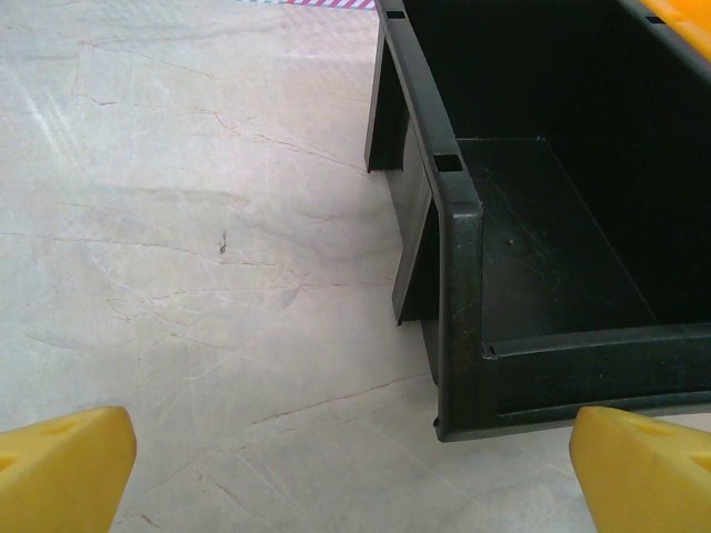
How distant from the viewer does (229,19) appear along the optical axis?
0.33m

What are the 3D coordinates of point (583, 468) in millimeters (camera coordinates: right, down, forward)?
(49, 41, 89)

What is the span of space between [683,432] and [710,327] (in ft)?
0.24

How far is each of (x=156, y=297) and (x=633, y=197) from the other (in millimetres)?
209

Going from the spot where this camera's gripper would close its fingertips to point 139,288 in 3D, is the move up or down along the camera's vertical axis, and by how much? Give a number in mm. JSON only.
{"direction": "up", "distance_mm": 27}

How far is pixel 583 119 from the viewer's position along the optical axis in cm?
22.1

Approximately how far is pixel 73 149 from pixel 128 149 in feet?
0.09

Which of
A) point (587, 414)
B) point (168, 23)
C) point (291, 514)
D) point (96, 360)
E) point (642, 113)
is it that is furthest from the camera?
point (168, 23)

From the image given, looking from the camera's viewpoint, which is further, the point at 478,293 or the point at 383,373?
the point at 383,373

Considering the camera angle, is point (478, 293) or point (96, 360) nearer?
point (478, 293)

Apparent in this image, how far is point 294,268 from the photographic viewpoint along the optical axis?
19.0 centimetres

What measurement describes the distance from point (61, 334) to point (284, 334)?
84 millimetres

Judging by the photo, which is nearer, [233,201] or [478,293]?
[478,293]

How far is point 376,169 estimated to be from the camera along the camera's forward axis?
0.23 metres

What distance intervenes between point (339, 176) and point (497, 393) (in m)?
0.14

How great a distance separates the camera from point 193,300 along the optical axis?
17.7cm

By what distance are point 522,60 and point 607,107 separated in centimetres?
4.7

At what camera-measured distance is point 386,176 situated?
0.23m

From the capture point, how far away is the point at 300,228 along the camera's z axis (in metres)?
0.20

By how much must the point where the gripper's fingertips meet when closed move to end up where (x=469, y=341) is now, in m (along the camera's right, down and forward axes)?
(0.031, -0.016, 0.021)

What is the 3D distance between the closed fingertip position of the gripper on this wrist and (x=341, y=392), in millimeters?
65

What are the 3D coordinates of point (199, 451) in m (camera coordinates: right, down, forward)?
(-0.049, 0.060, 0.142)

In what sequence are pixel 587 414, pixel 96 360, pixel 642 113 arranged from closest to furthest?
pixel 587 414 → pixel 96 360 → pixel 642 113

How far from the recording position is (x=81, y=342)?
0.532 ft

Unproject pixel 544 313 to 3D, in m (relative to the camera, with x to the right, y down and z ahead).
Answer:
(0.081, 0.019, 0.179)

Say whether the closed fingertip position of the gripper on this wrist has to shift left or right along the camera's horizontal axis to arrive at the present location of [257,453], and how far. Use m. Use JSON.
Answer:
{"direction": "left", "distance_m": 0.031}

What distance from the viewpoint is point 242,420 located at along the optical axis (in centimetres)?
14.9
